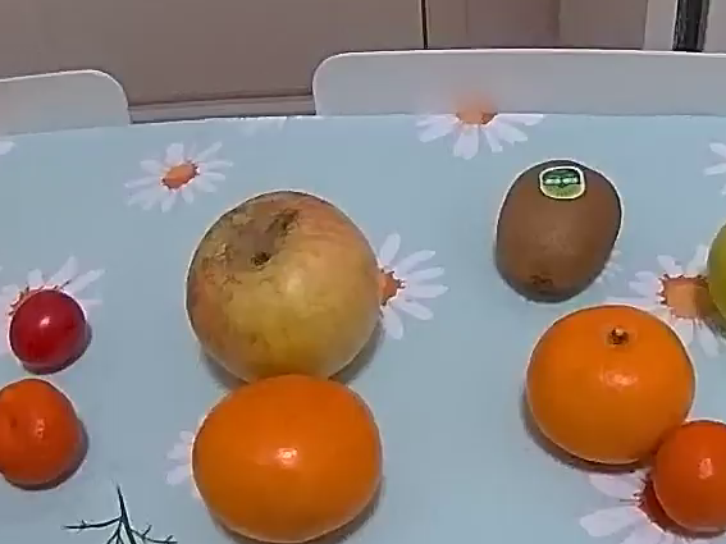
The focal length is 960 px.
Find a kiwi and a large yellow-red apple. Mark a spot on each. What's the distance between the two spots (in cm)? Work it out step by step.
Kiwi: at (561, 215), depth ≈ 37.5 cm
Large yellow-red apple: at (283, 278), depth ≈ 32.0 cm
Gap in the image plane ≈ 10.4 cm
Depth gap = 37.5 - 32.0 = 5.5 cm
Total distance = sqrt(gap in the image plane^2 + depth gap^2) = sqrt(10.4^2 + 5.5^2) = 11.8 cm
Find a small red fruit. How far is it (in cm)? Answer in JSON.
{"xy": [49, 325], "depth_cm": 36.0}
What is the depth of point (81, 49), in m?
1.388
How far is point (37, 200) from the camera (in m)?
0.447
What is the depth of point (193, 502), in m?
0.327
